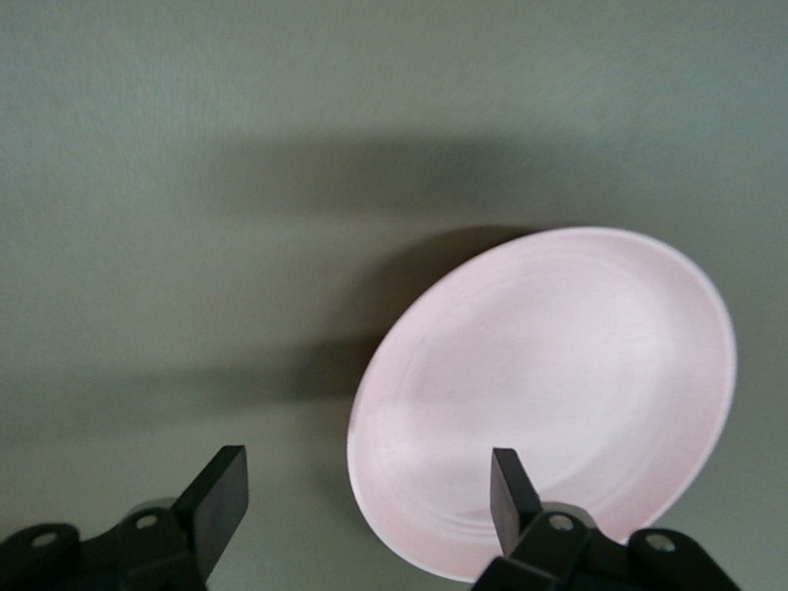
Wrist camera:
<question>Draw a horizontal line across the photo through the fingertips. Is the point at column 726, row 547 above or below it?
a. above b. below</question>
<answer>b.</answer>
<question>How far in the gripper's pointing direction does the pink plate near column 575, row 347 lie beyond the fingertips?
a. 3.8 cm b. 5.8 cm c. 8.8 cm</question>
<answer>c.</answer>
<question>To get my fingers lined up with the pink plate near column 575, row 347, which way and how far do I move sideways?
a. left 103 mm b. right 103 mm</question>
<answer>b.</answer>
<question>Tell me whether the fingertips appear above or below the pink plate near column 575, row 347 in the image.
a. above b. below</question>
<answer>b.</answer>
